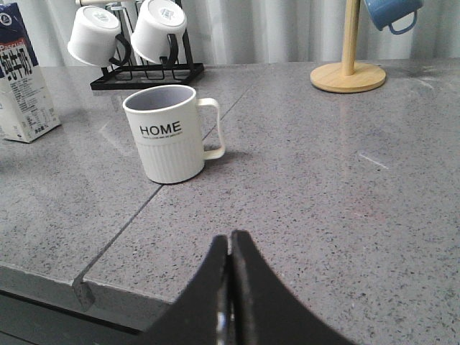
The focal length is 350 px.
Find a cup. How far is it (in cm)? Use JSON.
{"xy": [168, 134], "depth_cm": 38.6}
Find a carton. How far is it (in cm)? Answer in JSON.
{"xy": [25, 79], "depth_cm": 54.8}
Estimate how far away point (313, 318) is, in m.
0.07
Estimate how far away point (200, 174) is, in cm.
43.5
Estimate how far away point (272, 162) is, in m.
0.44
